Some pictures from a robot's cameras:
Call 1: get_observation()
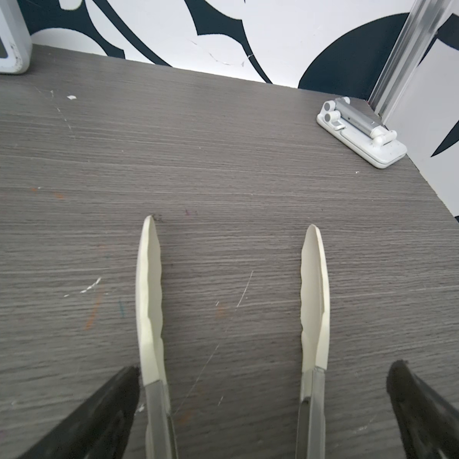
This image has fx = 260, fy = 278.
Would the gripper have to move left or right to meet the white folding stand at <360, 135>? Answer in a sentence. I'd say right.
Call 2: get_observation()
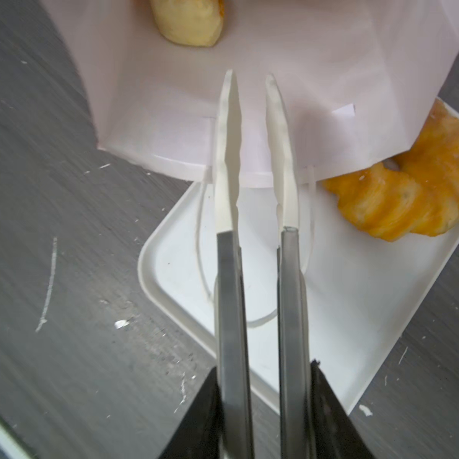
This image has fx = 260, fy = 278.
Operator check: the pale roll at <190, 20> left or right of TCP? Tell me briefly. Left, I think.
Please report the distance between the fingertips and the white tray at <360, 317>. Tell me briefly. Close to 167 mm.
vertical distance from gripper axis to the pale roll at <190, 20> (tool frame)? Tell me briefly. Target offset 133 mm up.
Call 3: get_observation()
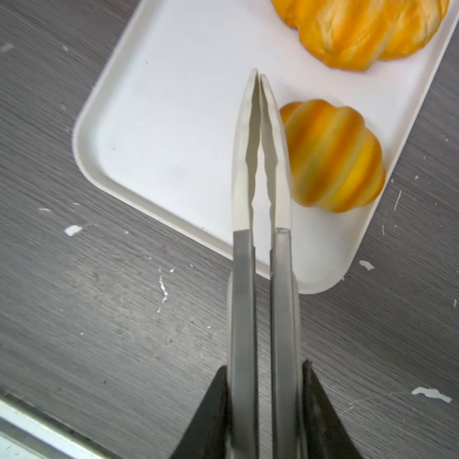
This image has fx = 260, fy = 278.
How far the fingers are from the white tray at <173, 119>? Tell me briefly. Roughly 183 mm.
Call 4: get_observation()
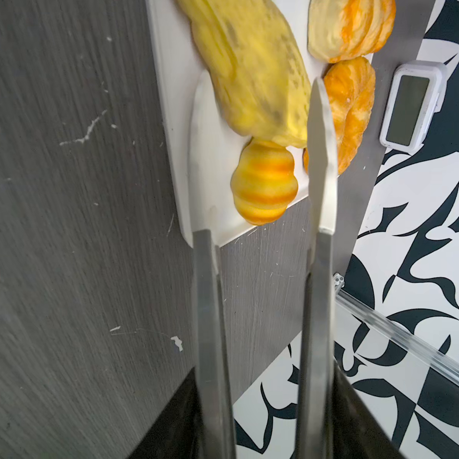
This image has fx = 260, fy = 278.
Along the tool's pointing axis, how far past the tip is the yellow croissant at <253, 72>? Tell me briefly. Looks like 137 mm.
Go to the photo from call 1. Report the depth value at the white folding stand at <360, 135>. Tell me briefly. Roughly 316 mm.
